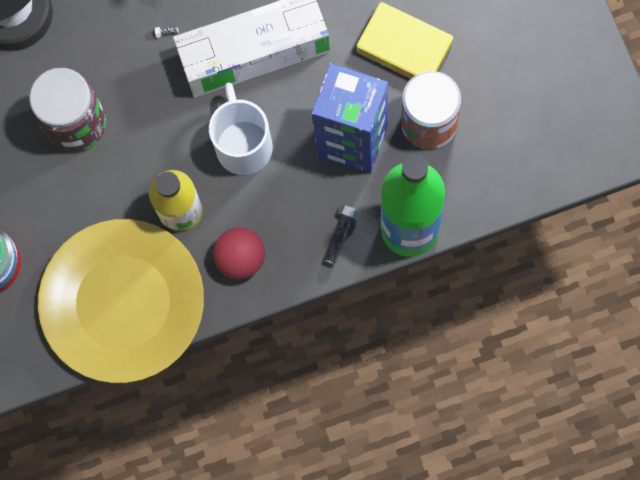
For this image, determine the depth of the surface at (210,345). Reply in plain English.

Close to 2.88 m.

Need depth of the bolt at pixel (341,232) from the camera. Reply in plain English.

2.16 m or so.

What's the depth to the bottle at pixel (175,201)? Reply in plain English.

Maybe 2.07 m.

What's the camera depth reading for the surface at (123,281)? Reply in plain English.

The camera is 2.17 m from the surface at (123,281).

Camera-to-mug at pixel (240,135) range? Reply in plain English.

It's about 2.21 m away.

What's the camera depth reading for the box at pixel (350,118)? Reply in plain English.

It's about 2.02 m away.

